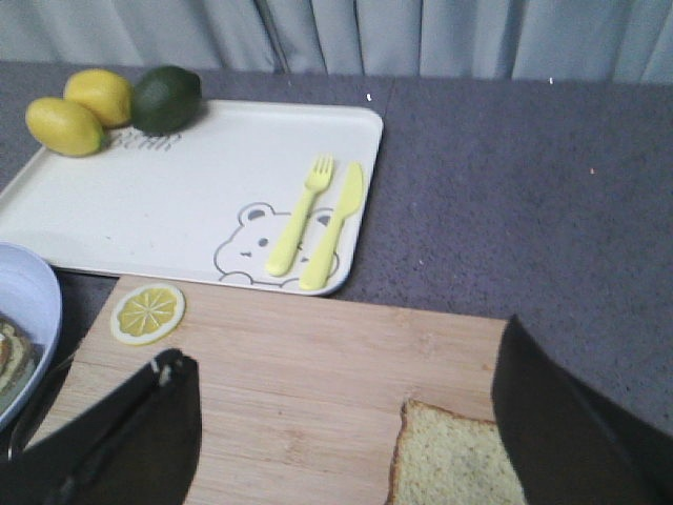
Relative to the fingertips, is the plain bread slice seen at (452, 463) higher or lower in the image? Lower
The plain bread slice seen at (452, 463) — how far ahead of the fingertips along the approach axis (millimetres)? 152 millimeters
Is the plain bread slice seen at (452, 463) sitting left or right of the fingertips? Right
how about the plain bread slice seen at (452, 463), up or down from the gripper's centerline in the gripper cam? Down
